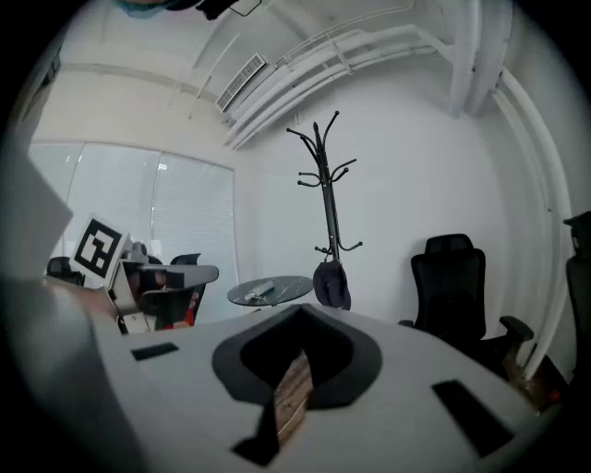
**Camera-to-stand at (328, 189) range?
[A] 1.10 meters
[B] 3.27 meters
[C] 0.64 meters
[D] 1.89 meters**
[C] 0.64 meters

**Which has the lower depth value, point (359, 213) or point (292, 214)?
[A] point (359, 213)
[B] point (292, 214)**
[A] point (359, 213)

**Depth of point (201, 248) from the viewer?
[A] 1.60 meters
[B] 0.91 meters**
[A] 1.60 meters

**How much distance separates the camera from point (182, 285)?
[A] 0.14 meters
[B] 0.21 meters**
[A] 0.14 meters

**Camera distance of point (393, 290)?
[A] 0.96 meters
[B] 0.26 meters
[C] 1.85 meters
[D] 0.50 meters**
[A] 0.96 meters

